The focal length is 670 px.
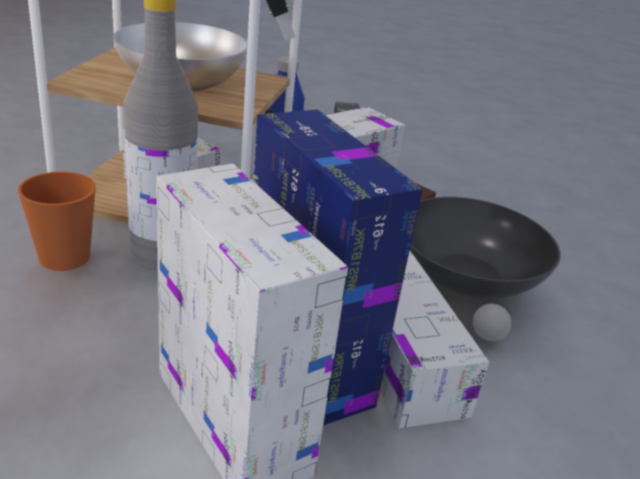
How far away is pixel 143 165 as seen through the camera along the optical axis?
69.6cm

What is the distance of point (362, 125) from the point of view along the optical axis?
2.548ft

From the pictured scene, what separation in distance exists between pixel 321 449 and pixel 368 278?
6.30 inches

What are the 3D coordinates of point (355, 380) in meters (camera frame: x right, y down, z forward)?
(0.030, 0.122, 0.578)

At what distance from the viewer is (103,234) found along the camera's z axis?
0.815 meters

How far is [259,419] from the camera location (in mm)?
464

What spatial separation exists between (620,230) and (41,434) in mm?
812

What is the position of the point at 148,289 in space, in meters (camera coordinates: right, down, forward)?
(-0.187, 0.055, 0.730)

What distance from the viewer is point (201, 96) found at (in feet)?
2.610

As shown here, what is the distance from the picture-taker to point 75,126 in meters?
1.077

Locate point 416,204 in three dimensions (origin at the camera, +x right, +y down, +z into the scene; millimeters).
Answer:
(73, -26, 503)

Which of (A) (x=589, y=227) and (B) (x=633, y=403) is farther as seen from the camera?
(A) (x=589, y=227)

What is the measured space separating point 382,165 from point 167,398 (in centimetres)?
28.3

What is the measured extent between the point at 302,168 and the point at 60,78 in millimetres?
418

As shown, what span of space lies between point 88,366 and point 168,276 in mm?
151

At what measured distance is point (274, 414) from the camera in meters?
0.471

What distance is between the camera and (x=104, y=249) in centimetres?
78.7

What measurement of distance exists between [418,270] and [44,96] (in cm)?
47.3

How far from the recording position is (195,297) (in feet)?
1.632
